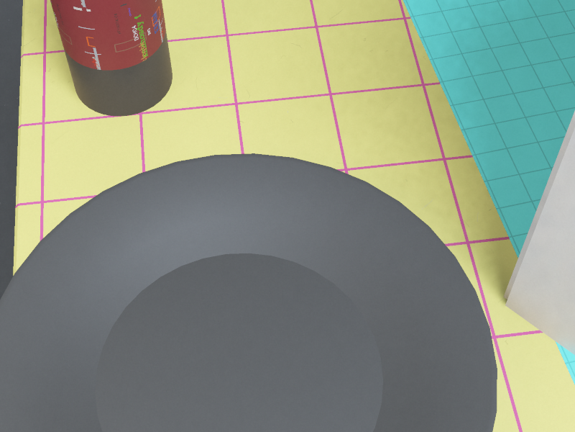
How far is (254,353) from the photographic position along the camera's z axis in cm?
47.2

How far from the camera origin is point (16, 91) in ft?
4.880

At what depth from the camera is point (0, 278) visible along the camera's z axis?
1298 mm

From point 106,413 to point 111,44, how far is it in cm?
19.7

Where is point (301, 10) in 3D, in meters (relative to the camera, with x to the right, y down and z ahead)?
(0.009, -0.133, 0.613)

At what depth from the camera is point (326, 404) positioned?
45.7 centimetres

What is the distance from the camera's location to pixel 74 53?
0.528 meters

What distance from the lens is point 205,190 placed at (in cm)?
51.2

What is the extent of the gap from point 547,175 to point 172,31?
24.9 centimetres

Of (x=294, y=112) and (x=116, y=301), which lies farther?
(x=294, y=112)

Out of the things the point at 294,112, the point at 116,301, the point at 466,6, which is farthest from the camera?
the point at 466,6

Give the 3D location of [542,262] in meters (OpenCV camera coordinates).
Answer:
(0.120, 0.022, 0.444)

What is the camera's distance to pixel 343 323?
0.482 meters

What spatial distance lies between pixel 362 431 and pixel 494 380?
66 millimetres

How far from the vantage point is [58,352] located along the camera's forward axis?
466 mm

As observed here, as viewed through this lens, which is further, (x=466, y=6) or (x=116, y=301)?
(x=466, y=6)

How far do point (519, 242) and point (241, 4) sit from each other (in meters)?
0.241

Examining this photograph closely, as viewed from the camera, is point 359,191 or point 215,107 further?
point 215,107

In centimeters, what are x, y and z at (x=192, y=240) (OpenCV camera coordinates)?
(-5.1, 1.3, 50.6)

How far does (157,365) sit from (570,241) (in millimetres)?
206

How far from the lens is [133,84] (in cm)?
54.4

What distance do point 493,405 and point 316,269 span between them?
117 mm

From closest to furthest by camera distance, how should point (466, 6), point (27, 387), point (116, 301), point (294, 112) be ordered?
point (27, 387), point (116, 301), point (294, 112), point (466, 6)
